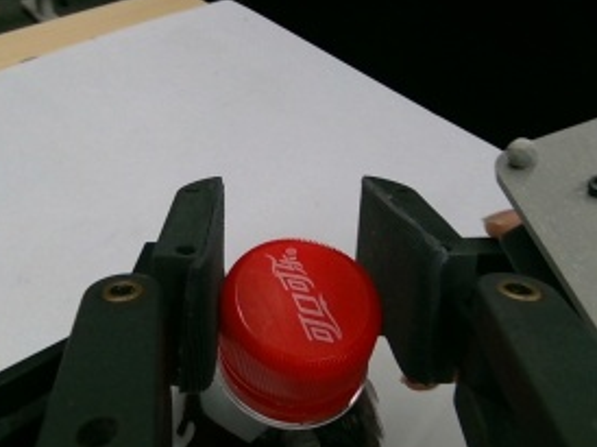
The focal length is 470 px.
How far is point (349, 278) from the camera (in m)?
0.088
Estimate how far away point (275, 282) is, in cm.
8.6
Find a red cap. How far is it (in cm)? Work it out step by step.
Location: (299, 323)
Endpoints: (296, 428), (303, 241)
Size in the image = √((303 - 296)² + (428 - 241)²) = 187 px
Actual size ≈ 3.4 cm
Depth = focal length × actual size / size in the image = 470 × 3.4 / 187 = 8.5 cm
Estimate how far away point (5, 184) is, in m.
0.345
